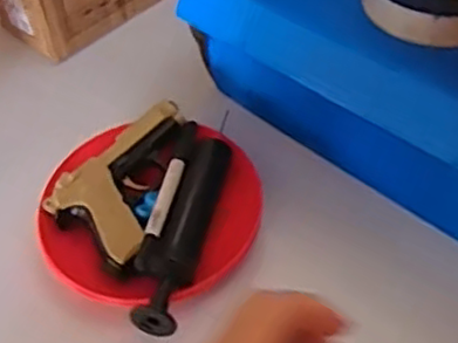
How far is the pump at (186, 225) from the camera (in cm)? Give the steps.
Edge pixels: (209, 137), (146, 333)
True size ~ 13.1 cm
Size in the image = sqrt((209 - 146)**2 + (333 - 137)**2) = 206 px
Focal length ~ 780 px
Depth = focal length * true size / size in the image = 780 * 13.1 / 206 = 49.6 cm
